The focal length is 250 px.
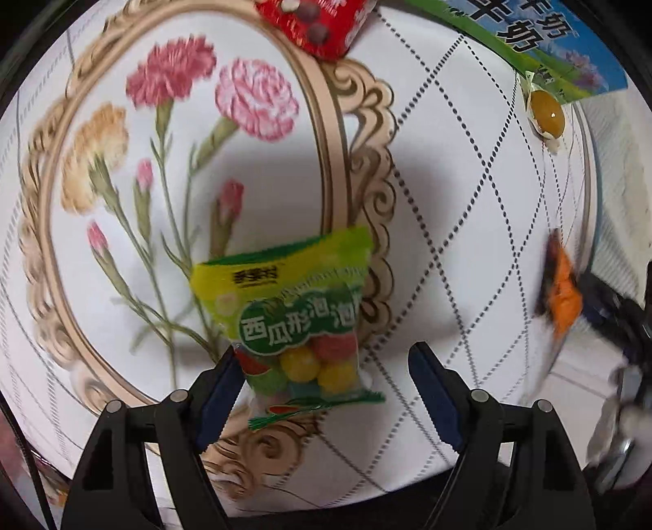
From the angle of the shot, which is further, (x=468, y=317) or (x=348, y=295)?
(x=468, y=317)

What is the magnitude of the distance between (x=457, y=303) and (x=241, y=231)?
0.305 ft

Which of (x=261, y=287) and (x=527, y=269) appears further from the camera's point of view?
(x=527, y=269)

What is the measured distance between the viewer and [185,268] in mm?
76

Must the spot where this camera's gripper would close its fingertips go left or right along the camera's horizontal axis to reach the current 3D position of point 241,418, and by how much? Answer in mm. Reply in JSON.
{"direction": "left", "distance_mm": 41}

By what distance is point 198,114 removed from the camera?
2.48 inches

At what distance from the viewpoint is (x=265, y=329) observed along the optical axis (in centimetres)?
7.6

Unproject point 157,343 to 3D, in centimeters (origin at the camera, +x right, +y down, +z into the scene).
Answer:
(-6.7, 2.6, 7.9)

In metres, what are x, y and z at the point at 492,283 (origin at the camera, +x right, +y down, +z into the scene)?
(0.079, 0.003, 0.102)

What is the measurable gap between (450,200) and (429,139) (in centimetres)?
2.6

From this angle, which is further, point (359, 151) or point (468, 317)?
point (468, 317)

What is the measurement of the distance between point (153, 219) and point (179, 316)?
0.119 feet

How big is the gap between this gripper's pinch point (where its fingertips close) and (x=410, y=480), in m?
0.14

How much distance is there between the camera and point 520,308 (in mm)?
114

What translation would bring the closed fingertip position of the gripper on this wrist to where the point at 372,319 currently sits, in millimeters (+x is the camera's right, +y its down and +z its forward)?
(17, -18, -33)

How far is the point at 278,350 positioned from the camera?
79 millimetres

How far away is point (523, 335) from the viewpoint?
0.12m

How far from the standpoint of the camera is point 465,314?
0.337 feet

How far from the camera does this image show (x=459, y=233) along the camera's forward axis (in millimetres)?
93

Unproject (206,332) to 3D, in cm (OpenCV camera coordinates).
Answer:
(-4.6, 2.1, 8.4)

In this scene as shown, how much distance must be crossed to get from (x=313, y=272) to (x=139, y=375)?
3.51 inches

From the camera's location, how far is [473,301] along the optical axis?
0.10m

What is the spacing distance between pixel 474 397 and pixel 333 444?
0.280ft

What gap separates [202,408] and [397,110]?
0.404 ft

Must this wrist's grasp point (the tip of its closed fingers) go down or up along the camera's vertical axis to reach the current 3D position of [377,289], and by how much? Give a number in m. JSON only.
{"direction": "up", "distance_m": 0.030}
